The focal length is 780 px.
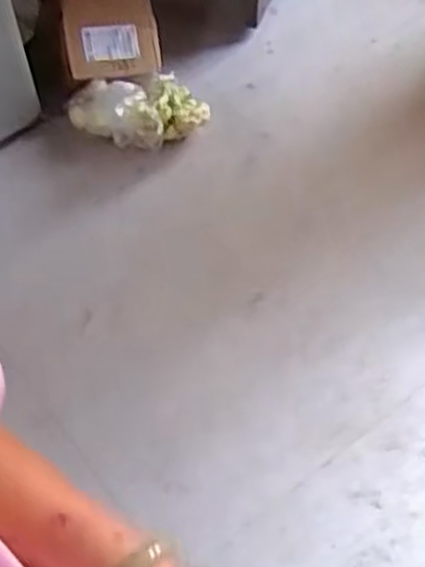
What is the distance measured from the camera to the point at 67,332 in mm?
1752

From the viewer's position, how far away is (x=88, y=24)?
195.1 centimetres

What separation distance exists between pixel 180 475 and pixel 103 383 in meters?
0.287

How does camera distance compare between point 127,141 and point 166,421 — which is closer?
point 166,421

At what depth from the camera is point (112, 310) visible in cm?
176.1

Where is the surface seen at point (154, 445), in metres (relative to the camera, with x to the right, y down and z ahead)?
(-0.114, 0.323, 1.544)

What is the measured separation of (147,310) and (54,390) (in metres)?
0.267

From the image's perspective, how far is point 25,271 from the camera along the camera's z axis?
1.813 metres

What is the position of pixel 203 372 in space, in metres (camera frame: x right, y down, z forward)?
(-0.019, 0.189, 1.644)

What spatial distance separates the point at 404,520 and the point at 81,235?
957mm

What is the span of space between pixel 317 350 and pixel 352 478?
10.90 inches

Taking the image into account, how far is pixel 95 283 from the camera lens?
179.5 centimetres

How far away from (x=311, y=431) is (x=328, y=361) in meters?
0.160

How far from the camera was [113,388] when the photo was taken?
164.9 cm

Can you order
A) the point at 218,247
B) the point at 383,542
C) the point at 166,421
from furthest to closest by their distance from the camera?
the point at 218,247 > the point at 166,421 > the point at 383,542

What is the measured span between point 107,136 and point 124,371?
0.591 meters

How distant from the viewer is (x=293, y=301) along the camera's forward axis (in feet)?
5.559

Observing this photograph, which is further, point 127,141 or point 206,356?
point 127,141

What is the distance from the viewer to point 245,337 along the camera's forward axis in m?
1.670

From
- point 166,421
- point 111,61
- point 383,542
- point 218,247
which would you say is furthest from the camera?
point 111,61

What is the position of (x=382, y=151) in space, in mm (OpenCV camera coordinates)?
(422, -327, 1948)

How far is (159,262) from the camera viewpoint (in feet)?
5.853
